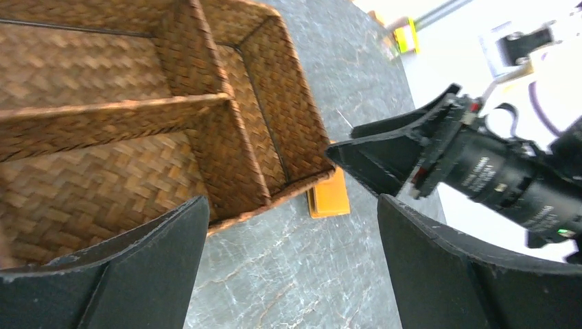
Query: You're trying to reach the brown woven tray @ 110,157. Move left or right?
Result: left
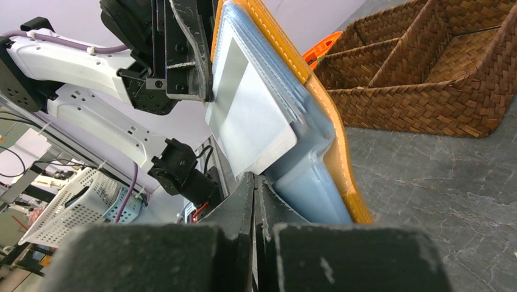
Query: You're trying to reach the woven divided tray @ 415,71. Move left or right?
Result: right
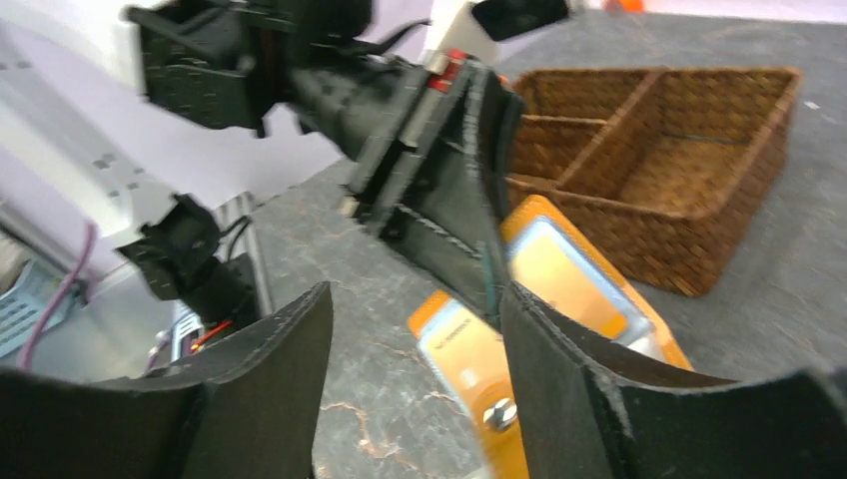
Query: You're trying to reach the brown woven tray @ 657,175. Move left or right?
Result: right
